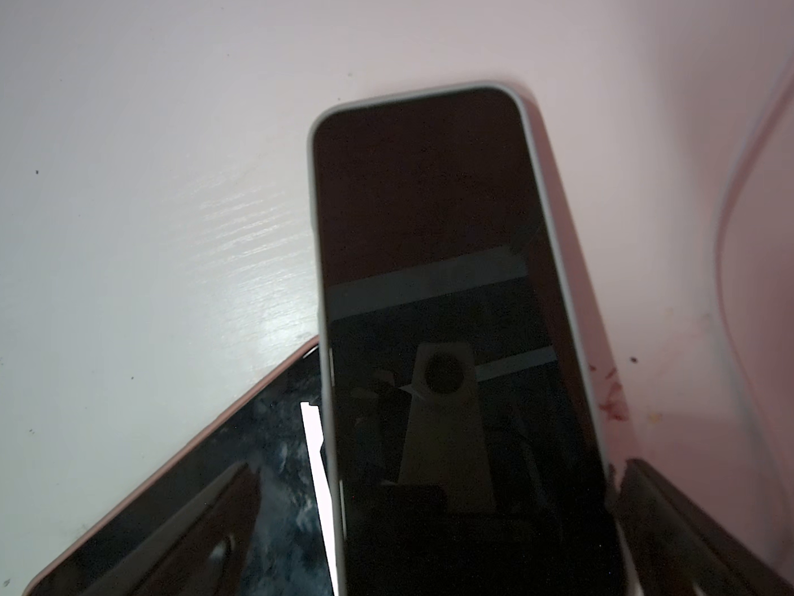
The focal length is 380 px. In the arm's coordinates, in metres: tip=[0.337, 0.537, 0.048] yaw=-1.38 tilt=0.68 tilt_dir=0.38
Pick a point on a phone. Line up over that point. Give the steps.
Phone: at (481, 365)
Going straight down, the gripper lands at: (442, 466)
Offset right in the image: about 0.012 m
Offset up in the image: about 0.027 m
Image right, in the arm's axes = (cos(yaw), sin(yaw)) = (cos(-1.38), sin(-1.38)) = (0.190, -0.982)
Image up, in the arm's axes = (-sin(yaw), cos(yaw)) = (0.982, 0.190)
Move = offset right * image right + offset up * image up = 0.012 * (0.190, -0.982) + 0.027 * (0.982, 0.190) = (0.029, -0.007) m
Target = tip + move = (0.337, 0.537) + (0.029, -0.007) = (0.366, 0.530) m
Distance to move = sqrt(0.029^2 + (-0.007)^2) = 0.030 m
Lined up already (within 0.02 m)? 0.030 >= 0.02, so no
